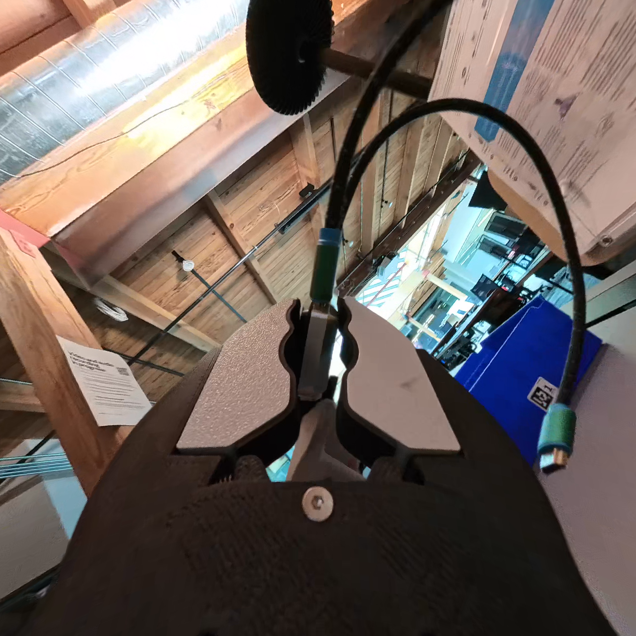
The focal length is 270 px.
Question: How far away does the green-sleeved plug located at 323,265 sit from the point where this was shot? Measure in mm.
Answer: about 119 mm

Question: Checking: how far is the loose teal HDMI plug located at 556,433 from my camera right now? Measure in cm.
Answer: about 9.6 cm

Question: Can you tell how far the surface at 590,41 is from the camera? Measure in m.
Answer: about 0.270 m

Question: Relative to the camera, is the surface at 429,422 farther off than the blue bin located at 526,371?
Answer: no

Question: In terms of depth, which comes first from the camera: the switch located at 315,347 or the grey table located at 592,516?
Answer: the switch

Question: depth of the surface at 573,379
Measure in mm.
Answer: about 137 mm

